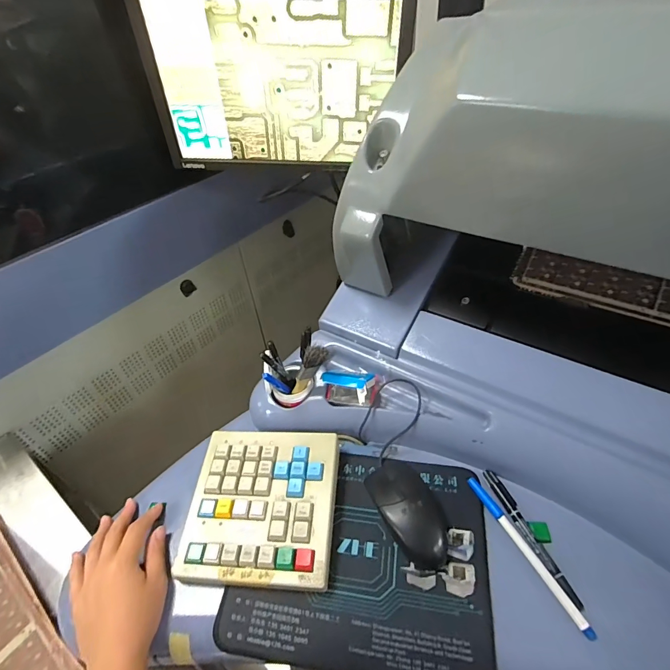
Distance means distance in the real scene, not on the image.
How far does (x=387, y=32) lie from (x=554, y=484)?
0.59 m

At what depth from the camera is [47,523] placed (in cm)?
56.2

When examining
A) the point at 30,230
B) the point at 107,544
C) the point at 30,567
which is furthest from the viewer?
the point at 30,230

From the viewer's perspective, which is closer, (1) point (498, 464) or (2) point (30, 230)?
(1) point (498, 464)

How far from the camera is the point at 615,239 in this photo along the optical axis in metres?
0.44

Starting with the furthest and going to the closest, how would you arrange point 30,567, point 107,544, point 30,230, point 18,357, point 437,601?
point 30,230 > point 18,357 > point 30,567 > point 107,544 > point 437,601

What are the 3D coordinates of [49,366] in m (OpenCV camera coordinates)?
(-0.524, 0.058, 0.715)

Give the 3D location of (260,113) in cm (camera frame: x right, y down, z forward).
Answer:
(-11.3, -33.7, 59.1)

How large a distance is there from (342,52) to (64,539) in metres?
0.78

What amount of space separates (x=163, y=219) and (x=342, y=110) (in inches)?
13.59

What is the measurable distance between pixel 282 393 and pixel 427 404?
18.6 cm

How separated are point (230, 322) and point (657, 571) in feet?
3.04

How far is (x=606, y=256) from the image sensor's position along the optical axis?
0.46m

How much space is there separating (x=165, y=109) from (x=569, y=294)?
0.64 metres

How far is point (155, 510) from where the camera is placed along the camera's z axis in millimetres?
452

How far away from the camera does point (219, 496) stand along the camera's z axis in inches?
17.13

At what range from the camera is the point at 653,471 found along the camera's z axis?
378mm

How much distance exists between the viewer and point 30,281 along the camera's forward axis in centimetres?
54.2

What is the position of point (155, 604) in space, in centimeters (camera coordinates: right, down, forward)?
(-17.5, 26.2, 37.8)

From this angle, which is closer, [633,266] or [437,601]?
[437,601]

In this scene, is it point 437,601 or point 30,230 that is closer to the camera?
point 437,601

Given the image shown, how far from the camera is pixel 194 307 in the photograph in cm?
92.2

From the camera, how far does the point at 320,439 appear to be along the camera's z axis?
465 mm
